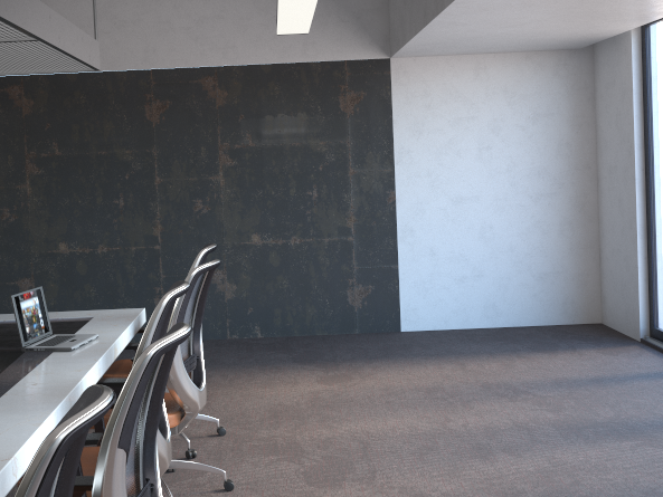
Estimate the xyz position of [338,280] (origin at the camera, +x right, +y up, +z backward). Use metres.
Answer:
(0.06, -0.30, -9.28)

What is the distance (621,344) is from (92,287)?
15.4 feet

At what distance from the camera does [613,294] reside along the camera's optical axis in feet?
29.8

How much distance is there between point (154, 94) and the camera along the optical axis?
29.6 ft

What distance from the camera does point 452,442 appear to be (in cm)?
570

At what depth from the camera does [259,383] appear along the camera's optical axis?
7.34m

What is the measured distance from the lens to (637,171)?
8.36 m

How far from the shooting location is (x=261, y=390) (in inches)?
281

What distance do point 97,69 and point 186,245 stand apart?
294 centimetres

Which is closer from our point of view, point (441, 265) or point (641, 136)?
point (641, 136)

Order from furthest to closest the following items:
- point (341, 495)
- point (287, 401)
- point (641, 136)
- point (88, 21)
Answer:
point (88, 21) → point (641, 136) → point (287, 401) → point (341, 495)

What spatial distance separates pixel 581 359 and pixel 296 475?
3427 millimetres

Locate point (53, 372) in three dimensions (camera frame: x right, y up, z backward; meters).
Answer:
(-1.21, -0.54, -4.26)

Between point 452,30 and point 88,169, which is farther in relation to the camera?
point 88,169

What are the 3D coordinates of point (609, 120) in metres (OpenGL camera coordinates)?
(2.45, 1.14, -8.90)

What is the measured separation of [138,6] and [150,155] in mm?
1383

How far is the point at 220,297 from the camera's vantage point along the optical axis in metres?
9.22

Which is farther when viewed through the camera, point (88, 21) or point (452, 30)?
point (88, 21)

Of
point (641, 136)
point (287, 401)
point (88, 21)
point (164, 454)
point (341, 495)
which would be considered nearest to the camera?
point (164, 454)

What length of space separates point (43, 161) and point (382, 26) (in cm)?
338

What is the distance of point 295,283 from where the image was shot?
925 centimetres

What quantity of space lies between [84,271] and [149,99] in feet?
5.62

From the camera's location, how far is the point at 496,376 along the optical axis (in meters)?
7.33
